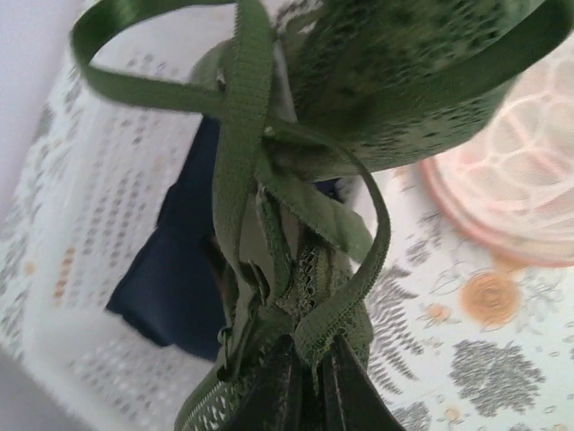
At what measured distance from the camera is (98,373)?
0.347m

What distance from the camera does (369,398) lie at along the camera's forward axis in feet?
0.199

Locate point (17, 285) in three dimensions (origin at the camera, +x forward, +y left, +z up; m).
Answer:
(0.535, 0.363, -0.094)

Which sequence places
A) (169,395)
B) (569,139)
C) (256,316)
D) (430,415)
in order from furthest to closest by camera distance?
(169,395) > (430,415) > (569,139) > (256,316)

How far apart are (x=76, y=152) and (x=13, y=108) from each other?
0.257 m

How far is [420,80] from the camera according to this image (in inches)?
3.53

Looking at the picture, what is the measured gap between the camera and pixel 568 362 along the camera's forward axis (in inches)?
10.52

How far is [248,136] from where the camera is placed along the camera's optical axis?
0.256ft

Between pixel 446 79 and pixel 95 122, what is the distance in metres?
0.328

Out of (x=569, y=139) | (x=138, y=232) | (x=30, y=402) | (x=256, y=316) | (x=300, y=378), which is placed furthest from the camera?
(x=30, y=402)

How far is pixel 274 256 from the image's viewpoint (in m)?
0.092

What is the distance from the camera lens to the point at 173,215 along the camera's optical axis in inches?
12.02

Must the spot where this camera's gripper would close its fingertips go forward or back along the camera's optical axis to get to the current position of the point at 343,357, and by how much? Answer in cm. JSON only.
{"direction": "back", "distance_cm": 2.0}

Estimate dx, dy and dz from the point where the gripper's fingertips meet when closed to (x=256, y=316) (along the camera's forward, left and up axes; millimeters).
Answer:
(1, 14, 9)

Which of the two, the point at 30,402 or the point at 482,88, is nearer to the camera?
the point at 482,88

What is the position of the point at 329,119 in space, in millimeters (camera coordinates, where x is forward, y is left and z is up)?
(99, -11, 25)

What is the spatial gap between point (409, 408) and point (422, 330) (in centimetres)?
6.4

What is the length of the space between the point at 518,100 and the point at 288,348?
293mm

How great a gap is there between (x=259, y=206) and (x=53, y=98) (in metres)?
0.556

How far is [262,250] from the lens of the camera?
94 mm

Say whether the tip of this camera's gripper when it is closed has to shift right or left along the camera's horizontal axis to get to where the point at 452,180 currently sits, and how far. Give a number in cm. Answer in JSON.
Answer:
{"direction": "right", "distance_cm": 12.2}

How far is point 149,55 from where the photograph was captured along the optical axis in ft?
1.163

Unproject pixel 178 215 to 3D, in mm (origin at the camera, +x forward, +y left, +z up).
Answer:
(303, 83, 0)

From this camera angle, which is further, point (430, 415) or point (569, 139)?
point (430, 415)

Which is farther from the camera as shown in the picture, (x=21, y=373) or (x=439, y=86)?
(x=21, y=373)

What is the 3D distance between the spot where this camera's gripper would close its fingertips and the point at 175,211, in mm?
233

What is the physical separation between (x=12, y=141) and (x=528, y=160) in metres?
0.605
